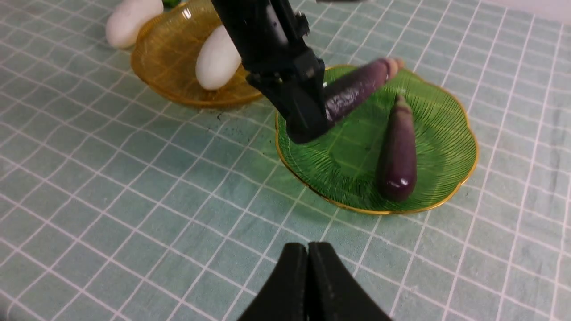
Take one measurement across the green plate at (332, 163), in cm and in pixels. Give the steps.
Physical size ≈ 22.7 cm
Edge pixels: (301, 180), (468, 120)
Size in pixels = √((468 − 301)² + (180 − 120)²) = 177 px
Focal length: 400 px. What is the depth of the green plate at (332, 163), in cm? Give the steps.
Distance = focal length × physical size / size in pixels = 400 × 22.7 / 177 = 51.3 cm
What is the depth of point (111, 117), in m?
0.563
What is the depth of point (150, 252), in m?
0.439
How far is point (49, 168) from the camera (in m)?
0.507
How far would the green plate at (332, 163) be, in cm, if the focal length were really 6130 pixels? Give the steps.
Distance = focal length × physical size / size in pixels = 6130 × 22.7 / 177 = 786.2 cm
